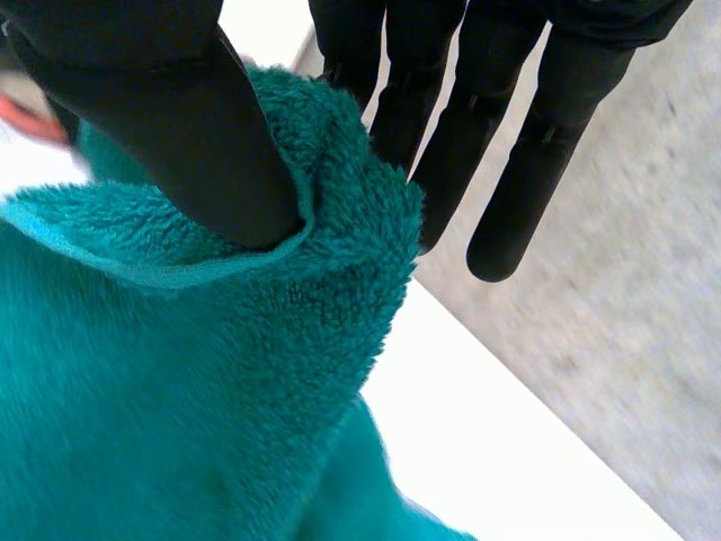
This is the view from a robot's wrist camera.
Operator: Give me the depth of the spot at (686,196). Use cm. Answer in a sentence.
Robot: From the viewpoint of this photo, the spot at (686,196) is 57.2 cm away.
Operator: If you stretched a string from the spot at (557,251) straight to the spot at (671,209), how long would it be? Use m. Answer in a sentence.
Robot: The vector from the spot at (557,251) to the spot at (671,209) has a length of 0.153 m.
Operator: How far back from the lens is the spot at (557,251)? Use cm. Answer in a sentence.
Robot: The camera sees the spot at (557,251) at a depth of 66.5 cm.
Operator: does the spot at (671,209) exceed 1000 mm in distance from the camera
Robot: No.
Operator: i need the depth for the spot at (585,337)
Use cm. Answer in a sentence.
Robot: The distance between the lens and the spot at (585,337) is 64.6 cm.
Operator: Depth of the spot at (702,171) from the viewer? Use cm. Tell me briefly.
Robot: The spot at (702,171) is at a depth of 56.2 cm.
